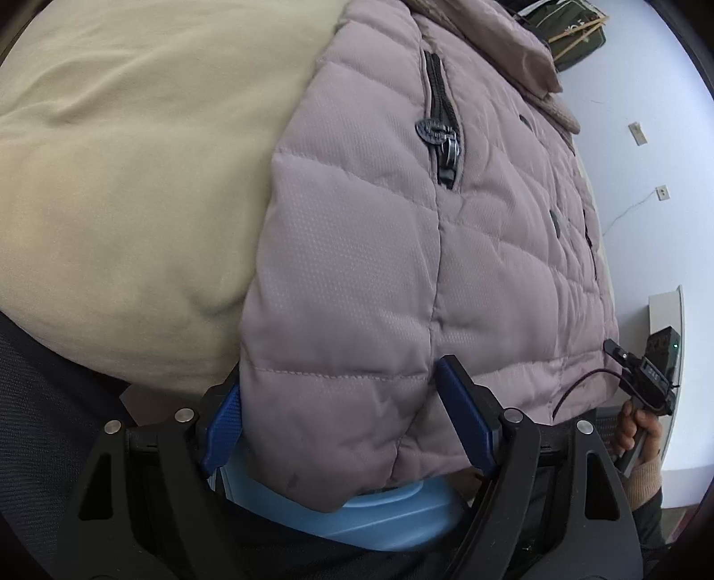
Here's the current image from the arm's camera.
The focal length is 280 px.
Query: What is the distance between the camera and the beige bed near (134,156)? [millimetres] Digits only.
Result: 86
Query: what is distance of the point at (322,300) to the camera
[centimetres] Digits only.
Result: 9.1
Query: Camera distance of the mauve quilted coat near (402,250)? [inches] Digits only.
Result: 4.2
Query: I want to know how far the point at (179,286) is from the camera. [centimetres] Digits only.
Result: 9.1
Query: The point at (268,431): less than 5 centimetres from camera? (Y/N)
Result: N.
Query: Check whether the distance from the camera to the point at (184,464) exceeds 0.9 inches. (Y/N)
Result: Y.
